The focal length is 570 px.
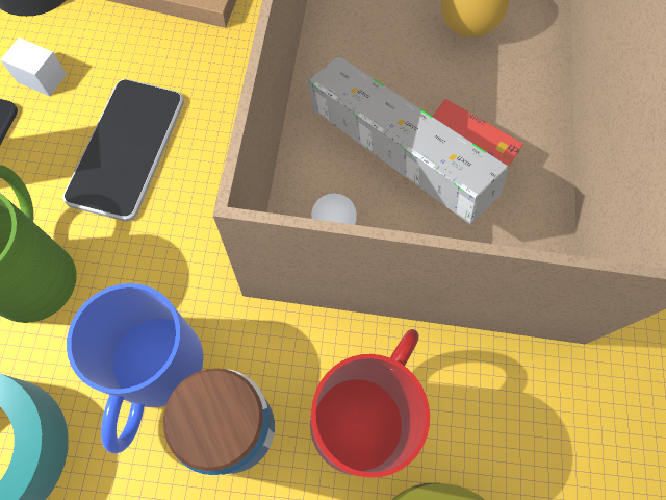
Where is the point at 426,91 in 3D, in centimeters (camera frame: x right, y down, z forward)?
(9.4, -16.1, 57.5)

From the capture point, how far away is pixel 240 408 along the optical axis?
357mm

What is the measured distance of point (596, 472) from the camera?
456mm

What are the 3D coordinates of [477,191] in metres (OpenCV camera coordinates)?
(0.112, -0.046, 0.441)

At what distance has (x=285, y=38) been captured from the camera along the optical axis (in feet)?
1.595

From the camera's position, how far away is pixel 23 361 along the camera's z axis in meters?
0.466

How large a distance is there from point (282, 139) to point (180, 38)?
0.532 ft

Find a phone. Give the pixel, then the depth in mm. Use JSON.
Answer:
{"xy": [124, 150], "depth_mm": 530}

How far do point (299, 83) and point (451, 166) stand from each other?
0.200 metres

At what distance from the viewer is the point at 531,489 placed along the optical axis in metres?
0.449

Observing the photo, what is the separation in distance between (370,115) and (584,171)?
0.209 meters

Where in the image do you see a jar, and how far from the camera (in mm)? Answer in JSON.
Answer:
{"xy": [219, 422], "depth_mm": 353}

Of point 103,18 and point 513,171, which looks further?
point 103,18

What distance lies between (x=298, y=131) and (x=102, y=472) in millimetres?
340

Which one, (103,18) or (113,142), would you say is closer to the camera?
(113,142)

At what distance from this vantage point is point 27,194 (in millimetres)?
475

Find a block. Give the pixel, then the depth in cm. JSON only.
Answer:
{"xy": [33, 67], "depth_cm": 52.9}

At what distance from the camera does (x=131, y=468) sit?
1.448 ft

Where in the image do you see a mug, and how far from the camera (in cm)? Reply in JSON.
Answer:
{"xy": [131, 353], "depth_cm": 46.8}

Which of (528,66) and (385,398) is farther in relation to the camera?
(528,66)

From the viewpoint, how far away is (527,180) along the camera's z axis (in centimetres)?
54.4
